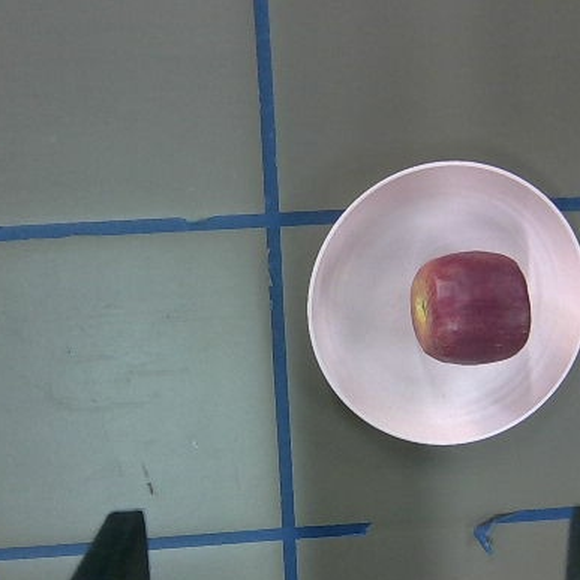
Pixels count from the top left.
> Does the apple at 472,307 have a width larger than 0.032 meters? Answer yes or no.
yes
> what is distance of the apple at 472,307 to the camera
roughly 0.429 meters
